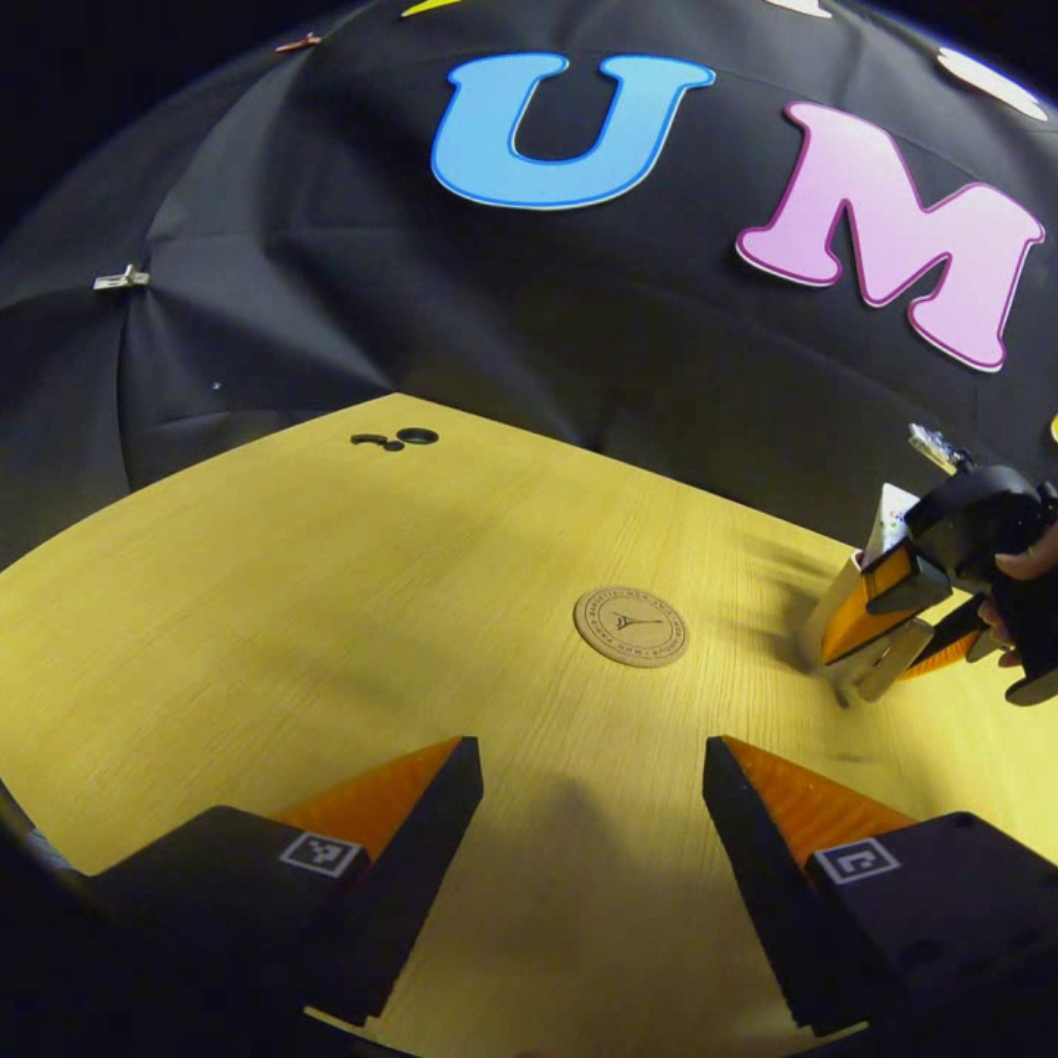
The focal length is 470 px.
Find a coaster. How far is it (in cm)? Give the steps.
Pixel: (629, 628)
Endpoints: (577, 599), (682, 652)
Span in the image = √((682 − 577)² + (652 − 599)²) = 118 px
Real span ≈ 8.8 cm
Distance = focal length × real span / span in the image = 470 × 8.8 / 118 = 35.1 cm
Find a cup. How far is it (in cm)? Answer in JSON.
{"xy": [820, 622], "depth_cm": 34.1}
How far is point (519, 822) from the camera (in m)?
0.18
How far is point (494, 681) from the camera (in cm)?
25.7
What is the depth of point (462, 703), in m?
0.24
